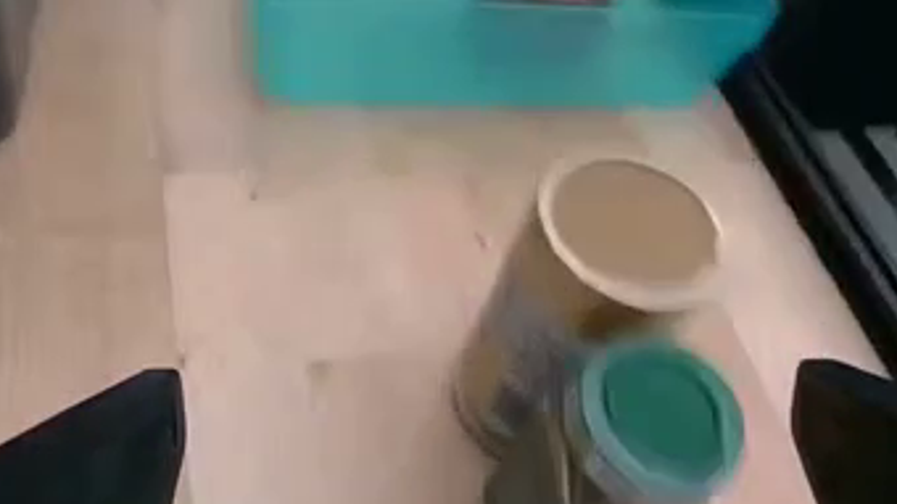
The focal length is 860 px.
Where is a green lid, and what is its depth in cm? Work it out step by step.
Pixel: (663, 412)
Edges: (625, 344), (701, 497)
Apparent size = √((701 − 625)² + (497 − 344)²) = 171 px
Actual size ≈ 4.2 cm
Distance from the camera = focal length × actual size ÷ apparent size = 860 × 4.2 ÷ 171 = 21.1 cm
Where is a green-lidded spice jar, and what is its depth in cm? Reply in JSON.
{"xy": [610, 476], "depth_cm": 21.1}
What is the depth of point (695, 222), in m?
0.252
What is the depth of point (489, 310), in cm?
29.1
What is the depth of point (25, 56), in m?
0.380
